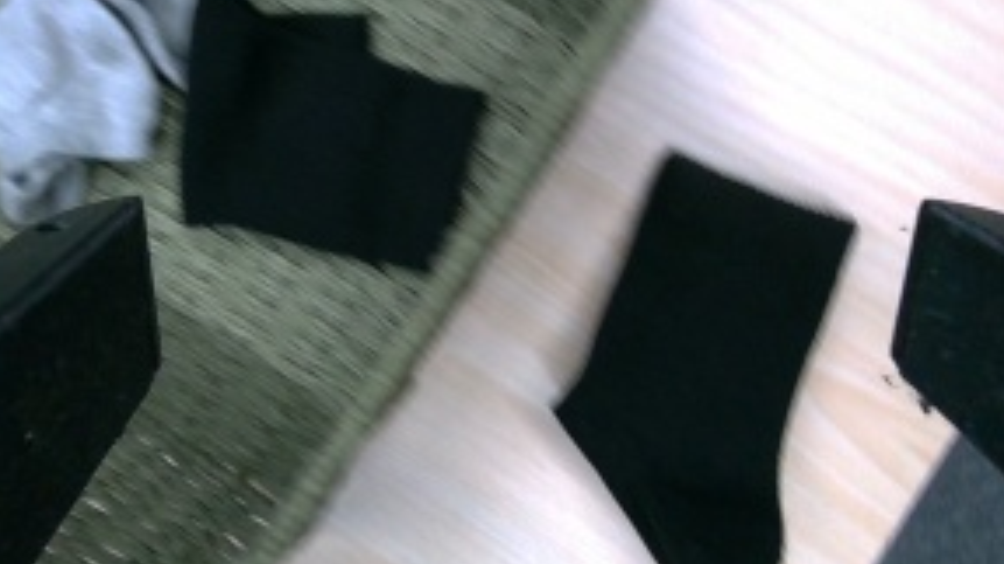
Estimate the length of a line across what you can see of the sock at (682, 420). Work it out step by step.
True size ≈ 13.5 cm
Edges: (653, 551), (735, 185)
Apparent size = sqrt((735 - 653)^2 + (551 - 185)^2) = 375 px
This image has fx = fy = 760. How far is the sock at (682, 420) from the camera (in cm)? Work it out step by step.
Depth = focal length * true size / apparent size = 760 * 13.5 / 375 = 27.4 cm
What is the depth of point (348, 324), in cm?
28.9
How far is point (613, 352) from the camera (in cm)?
28.5
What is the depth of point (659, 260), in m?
0.285
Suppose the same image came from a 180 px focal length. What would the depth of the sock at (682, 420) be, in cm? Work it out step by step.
Depth = focal length * true size / apparent size = 180 * 13.5 / 375 = 6.5 cm
